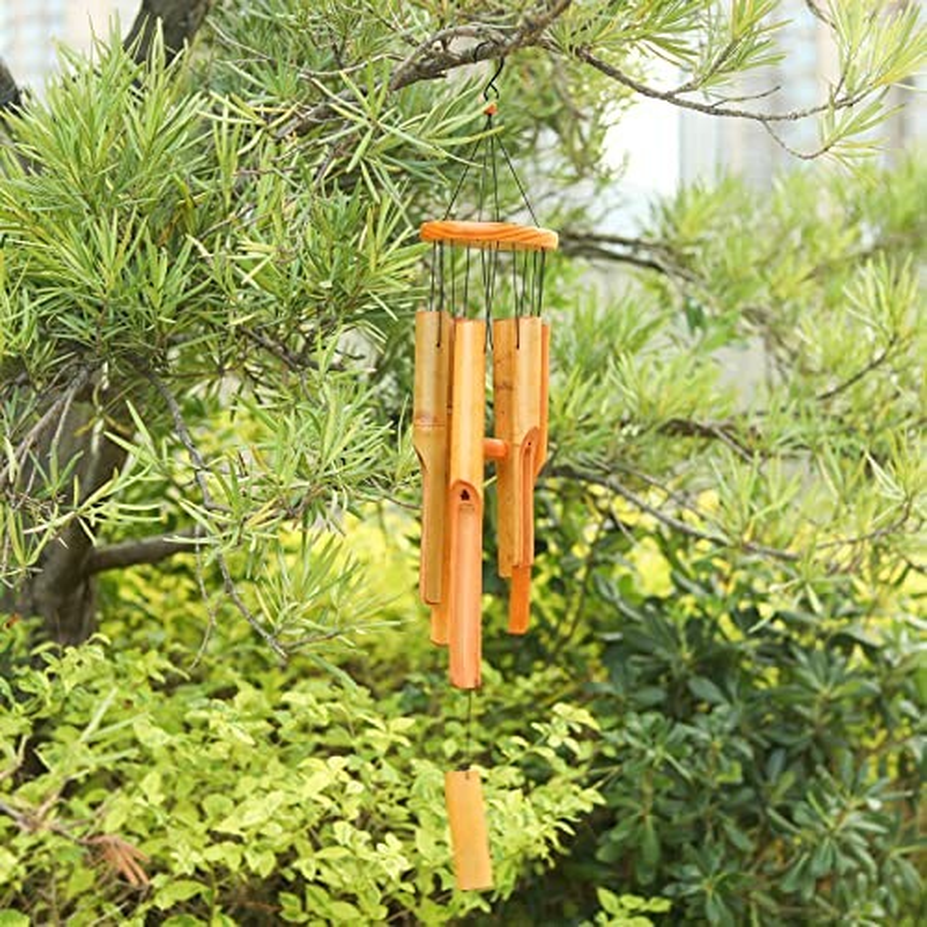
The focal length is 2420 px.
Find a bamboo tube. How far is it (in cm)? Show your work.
Pixel: (464, 505)
Edges: (464, 686), (468, 319)
Size in the image = sqrt((468 - 464)^2 + (686 - 319)^2) = 367 px
Real size: about 32.3 cm
Depth = focal length * real size / size in the image = 2420 * 32.3 / 367 = 213.0 cm
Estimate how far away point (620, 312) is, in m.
2.886
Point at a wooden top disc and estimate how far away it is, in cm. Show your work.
Pixel: (490, 236)
Edges: (421, 230), (558, 240)
Size in the image = sqrt((558 - 421)^2 + (240 - 230)^2) = 137 px
Real size: about 11.9 cm
Depth = focal length * real size / size in the image = 2420 * 11.9 / 137 = 210.2 cm
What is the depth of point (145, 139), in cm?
204.7
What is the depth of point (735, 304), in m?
3.156
